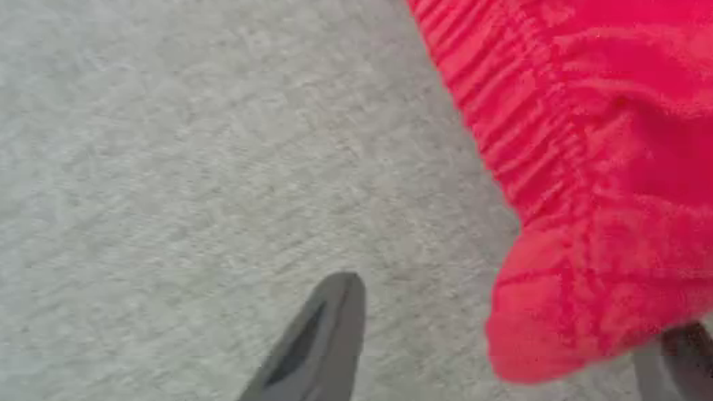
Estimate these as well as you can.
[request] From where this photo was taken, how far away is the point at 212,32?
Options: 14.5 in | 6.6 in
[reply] 6.6 in
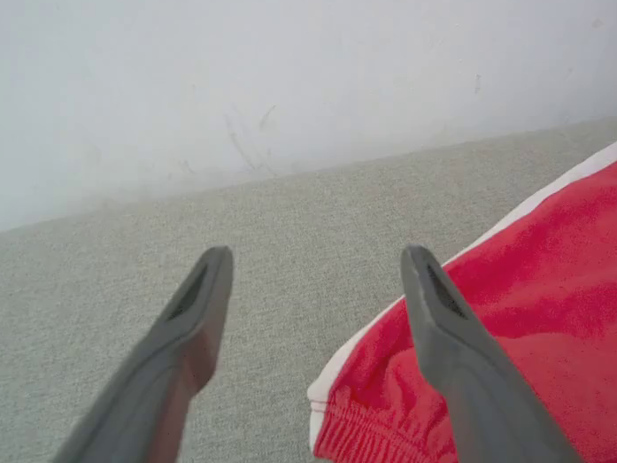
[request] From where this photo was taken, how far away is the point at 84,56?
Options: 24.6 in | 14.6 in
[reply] 14.6 in
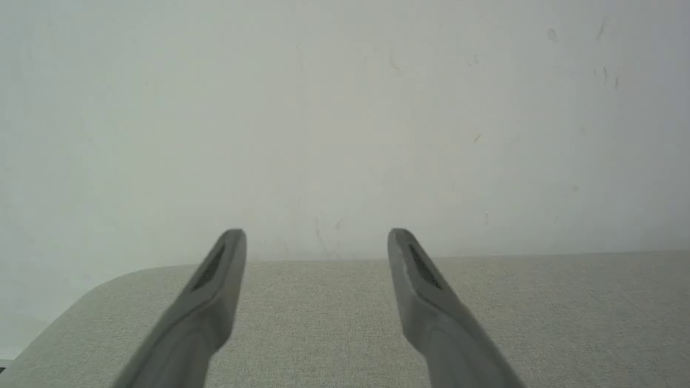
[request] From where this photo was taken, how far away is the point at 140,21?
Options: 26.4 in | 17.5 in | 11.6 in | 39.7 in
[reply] 17.5 in
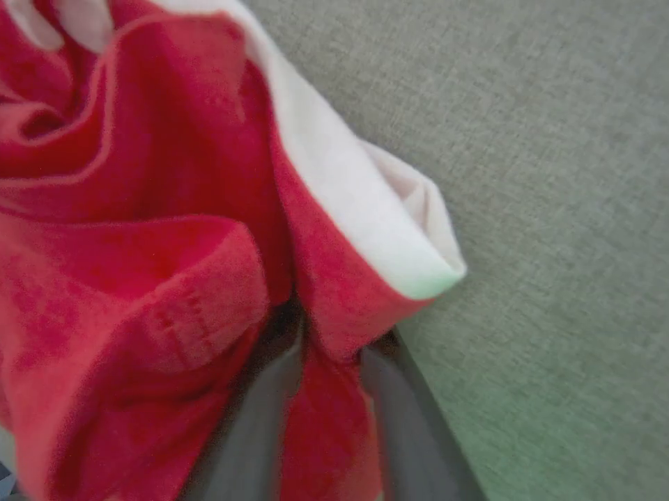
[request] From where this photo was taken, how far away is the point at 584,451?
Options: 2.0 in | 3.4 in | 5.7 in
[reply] 3.4 in
